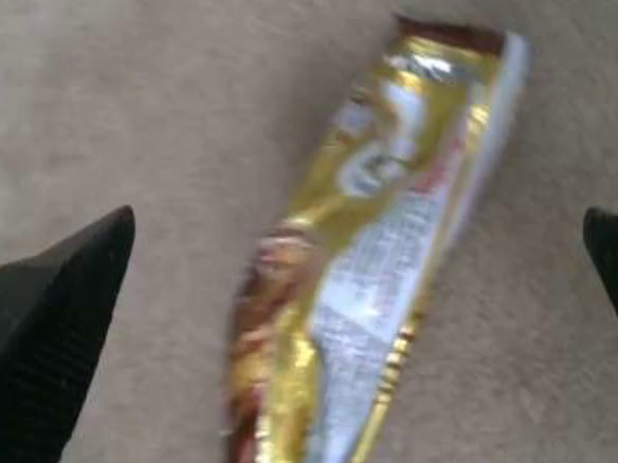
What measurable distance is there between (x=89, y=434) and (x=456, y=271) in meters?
0.167

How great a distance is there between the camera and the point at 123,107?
9.04 inches

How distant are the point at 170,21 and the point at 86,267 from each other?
146 mm

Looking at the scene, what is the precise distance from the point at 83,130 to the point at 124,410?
9.5 centimetres

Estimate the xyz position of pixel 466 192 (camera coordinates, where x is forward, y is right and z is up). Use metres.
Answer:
(0.182, 0.056, 0.010)

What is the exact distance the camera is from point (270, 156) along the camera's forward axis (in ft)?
0.703

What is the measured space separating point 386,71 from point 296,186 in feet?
0.165

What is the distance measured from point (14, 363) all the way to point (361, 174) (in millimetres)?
127

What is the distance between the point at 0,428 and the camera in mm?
75

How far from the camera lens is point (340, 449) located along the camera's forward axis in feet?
0.609

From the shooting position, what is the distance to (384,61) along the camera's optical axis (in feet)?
0.628

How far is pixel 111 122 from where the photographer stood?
23.1 centimetres

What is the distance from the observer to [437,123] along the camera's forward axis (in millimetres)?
180

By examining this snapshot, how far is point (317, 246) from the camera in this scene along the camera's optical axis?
183mm

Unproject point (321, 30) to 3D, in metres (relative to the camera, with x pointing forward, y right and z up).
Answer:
(0.210, 0.005, 0.062)

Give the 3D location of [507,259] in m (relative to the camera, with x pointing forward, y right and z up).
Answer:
(0.193, 0.074, -0.008)

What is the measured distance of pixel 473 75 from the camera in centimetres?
17.8

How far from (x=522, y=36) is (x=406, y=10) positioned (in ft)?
0.144
